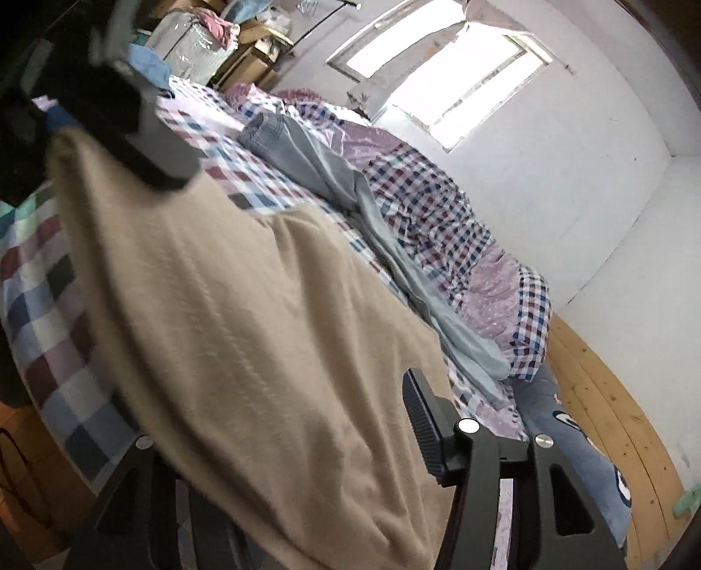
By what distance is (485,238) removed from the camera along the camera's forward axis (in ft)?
3.327

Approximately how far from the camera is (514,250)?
1284 mm

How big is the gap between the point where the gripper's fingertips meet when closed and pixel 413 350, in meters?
0.133

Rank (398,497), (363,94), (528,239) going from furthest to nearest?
(528,239), (363,94), (398,497)

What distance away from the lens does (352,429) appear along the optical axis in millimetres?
143

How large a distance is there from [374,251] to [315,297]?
38.0 cm

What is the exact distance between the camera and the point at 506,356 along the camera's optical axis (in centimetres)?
71.3

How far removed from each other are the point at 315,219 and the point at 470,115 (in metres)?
1.577

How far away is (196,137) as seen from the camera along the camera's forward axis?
0.265 metres

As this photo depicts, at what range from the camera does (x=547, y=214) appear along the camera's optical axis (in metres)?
1.156

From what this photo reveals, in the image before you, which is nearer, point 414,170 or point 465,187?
point 414,170

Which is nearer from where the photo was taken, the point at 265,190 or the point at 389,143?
the point at 265,190

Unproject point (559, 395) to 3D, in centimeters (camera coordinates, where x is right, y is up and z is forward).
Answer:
(87.3, -37.0, 79.7)

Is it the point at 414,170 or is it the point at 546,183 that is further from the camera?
the point at 546,183

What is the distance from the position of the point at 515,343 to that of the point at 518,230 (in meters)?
0.858

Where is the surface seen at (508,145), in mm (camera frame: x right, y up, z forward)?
(898, 881, 1100)

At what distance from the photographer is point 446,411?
3.36 inches

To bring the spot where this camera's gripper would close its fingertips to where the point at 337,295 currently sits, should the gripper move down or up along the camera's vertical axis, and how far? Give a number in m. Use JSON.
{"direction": "up", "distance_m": 0.043}

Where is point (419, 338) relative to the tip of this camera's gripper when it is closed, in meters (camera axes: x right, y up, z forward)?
(0.076, 0.001, 0.145)

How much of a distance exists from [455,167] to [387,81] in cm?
59.4

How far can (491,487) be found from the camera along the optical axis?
1.93 inches

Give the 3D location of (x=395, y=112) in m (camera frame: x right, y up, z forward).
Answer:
(0.278, 1.067, 1.209)

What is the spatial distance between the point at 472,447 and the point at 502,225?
153.1 centimetres

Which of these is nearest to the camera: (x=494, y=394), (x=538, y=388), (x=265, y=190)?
(x=265, y=190)

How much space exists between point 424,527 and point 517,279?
1001 millimetres

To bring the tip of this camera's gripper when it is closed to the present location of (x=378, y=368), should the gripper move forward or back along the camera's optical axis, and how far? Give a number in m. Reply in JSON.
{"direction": "forward", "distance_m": 0.072}

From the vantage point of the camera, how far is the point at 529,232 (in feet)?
4.023
